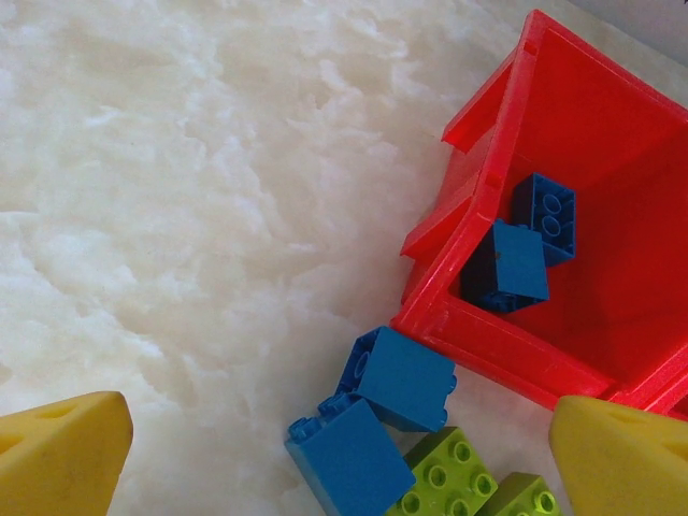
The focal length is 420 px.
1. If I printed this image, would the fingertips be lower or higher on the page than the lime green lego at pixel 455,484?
higher
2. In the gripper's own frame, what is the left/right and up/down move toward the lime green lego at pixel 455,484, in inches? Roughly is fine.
right: 2; down: 4
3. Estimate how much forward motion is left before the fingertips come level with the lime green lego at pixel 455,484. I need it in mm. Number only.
51
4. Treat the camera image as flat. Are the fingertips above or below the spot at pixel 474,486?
above
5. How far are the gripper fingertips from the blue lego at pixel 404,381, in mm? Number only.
90
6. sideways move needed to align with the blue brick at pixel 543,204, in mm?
right: 121
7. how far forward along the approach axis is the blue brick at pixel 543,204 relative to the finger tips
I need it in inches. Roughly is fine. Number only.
7
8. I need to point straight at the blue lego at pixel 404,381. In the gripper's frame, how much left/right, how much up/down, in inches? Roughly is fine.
right: 1; down: 2
